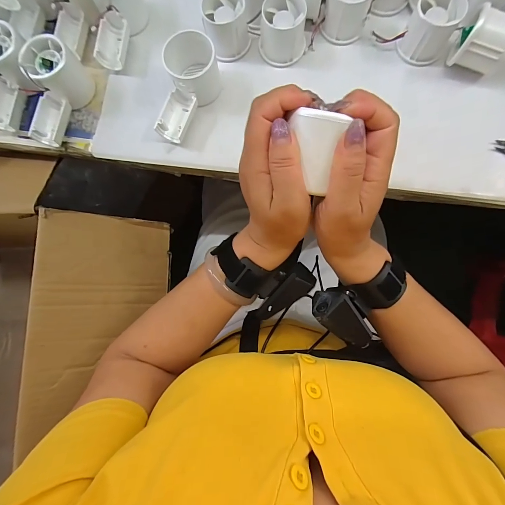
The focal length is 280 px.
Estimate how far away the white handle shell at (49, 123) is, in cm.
35.1
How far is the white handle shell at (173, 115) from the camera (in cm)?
34.8
